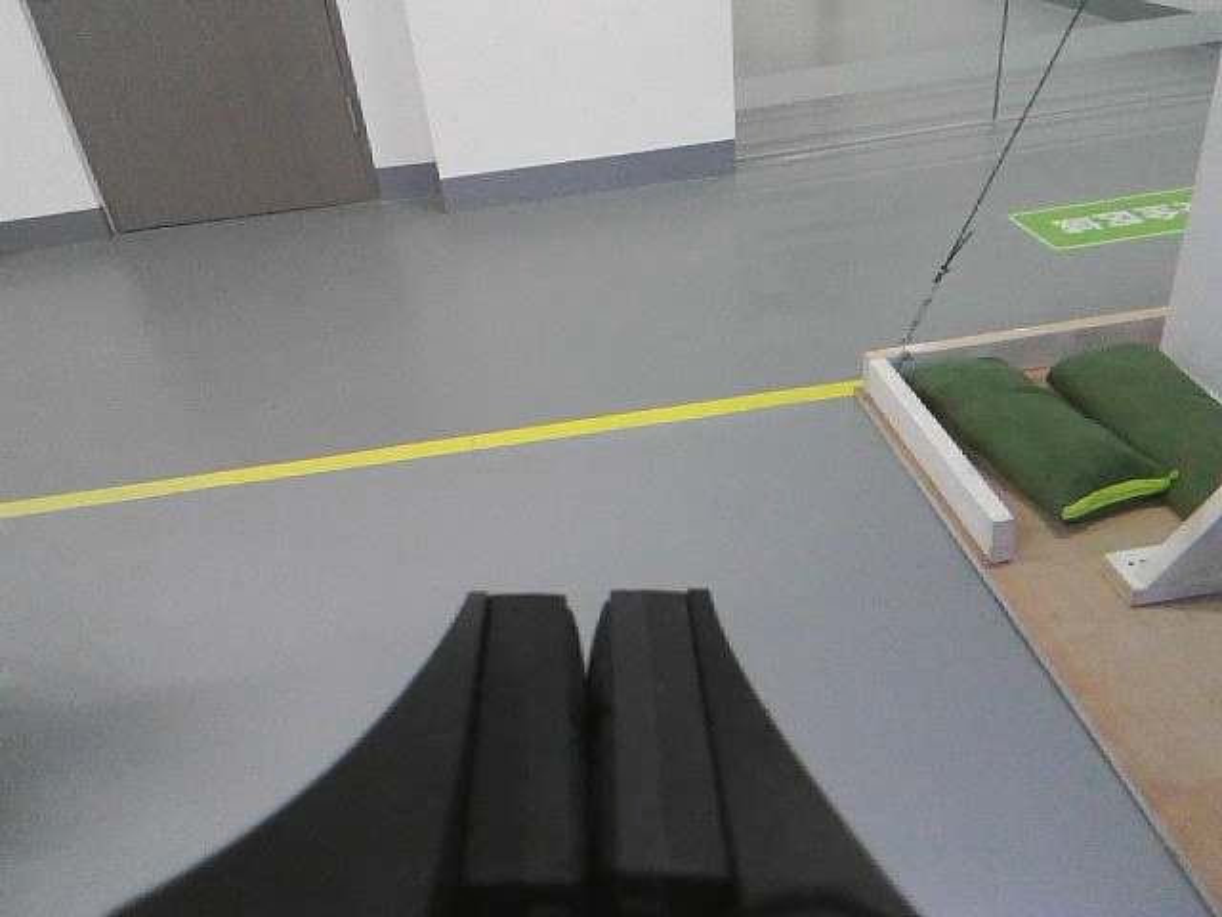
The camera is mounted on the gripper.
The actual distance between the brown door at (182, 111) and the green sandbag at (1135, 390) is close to 112.8 inches.
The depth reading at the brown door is 122.2 inches.
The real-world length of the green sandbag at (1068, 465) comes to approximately 16.5 inches.
